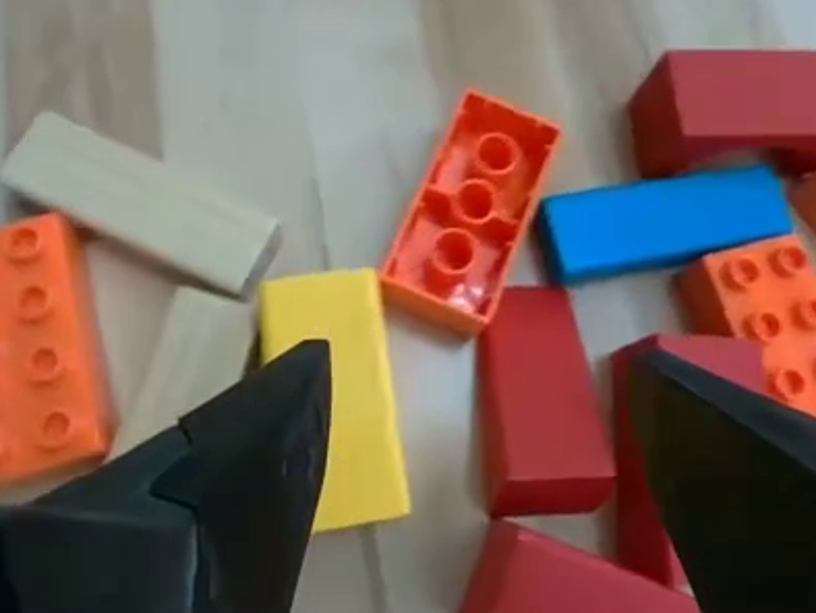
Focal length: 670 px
<question>If the red block seen at [549, 471] were picked up and set down at the orange brick seen at [21, 348], which way would it have moved across the image: left or right?</question>
<answer>left</answer>
<question>What camera-frame translation would place the orange brick seen at [21, 348] exactly where the yellow block seen at [319, 305] is (left/right, up/down, forward/back)?</question>
<answer>right 7.3 centimeters / up 1.1 centimeters / forward 0.3 centimeters</answer>
<question>Would a 2 centimeters advance along the gripper axis leave the fingertips short of the level of the red block seen at [549, 471]? Write 1 for yes and 0 for no.</question>
<answer>1</answer>
<question>down or up in the image to bring the gripper closer to the red block seen at [549, 471]?</question>
<answer>down</answer>
